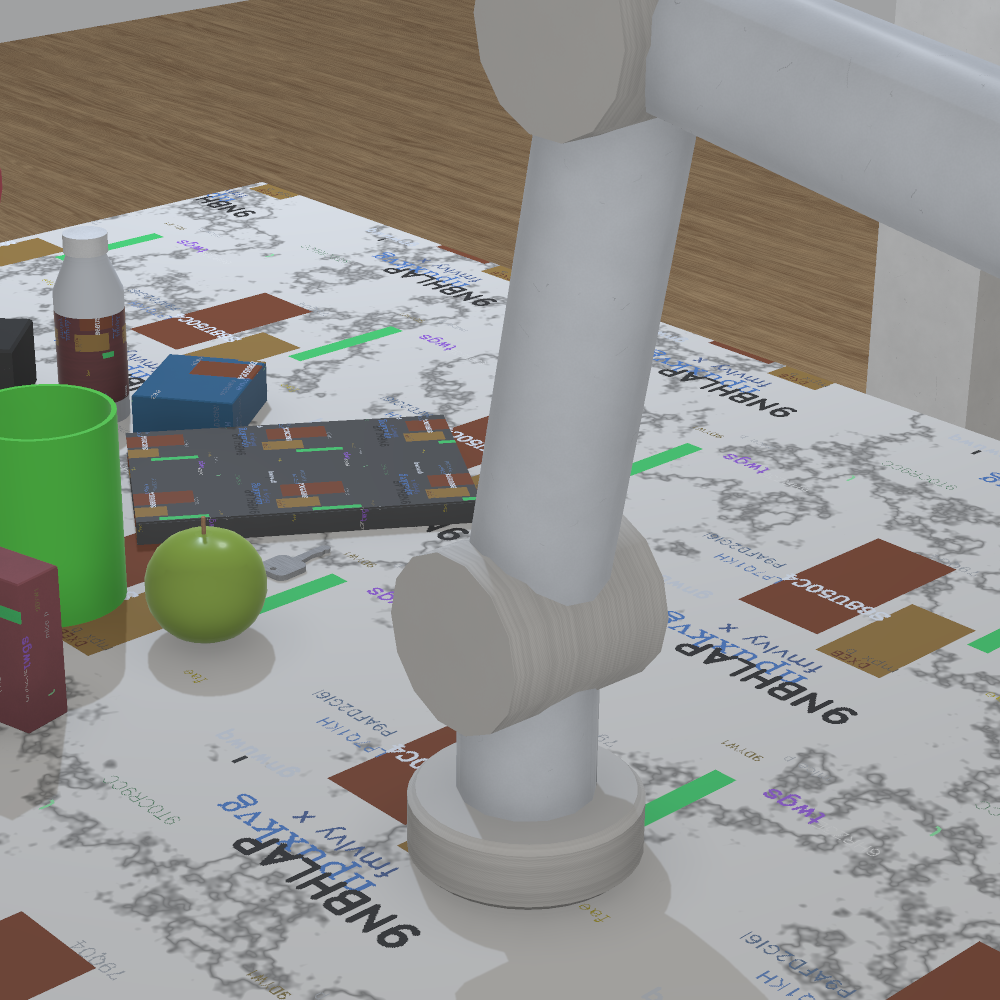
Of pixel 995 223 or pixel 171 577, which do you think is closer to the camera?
pixel 995 223

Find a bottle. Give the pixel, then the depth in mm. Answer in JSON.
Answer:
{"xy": [91, 318], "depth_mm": 1612}

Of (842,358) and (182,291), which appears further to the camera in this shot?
(842,358)

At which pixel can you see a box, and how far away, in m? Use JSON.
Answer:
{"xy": [199, 394], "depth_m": 1.617}

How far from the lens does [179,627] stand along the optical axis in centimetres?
132.5

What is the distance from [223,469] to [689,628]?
342 mm

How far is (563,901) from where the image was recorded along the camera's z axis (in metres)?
1.107

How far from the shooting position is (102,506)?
1356mm

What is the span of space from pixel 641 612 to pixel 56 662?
34.0cm

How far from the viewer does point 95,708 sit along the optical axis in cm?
128.0

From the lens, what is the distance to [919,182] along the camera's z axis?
0.815 meters

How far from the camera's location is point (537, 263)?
3.239 feet

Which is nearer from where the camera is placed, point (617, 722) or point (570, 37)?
point (570, 37)

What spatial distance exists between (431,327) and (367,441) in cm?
26.7

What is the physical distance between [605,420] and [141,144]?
15.715 feet

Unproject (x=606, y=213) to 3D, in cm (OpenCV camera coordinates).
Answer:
(4.3, -11.4, 96.3)

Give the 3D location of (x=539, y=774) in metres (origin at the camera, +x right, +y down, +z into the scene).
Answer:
(0.018, 0.126, 1.105)

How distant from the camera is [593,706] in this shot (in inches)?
43.74

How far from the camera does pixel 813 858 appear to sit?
1.153 metres
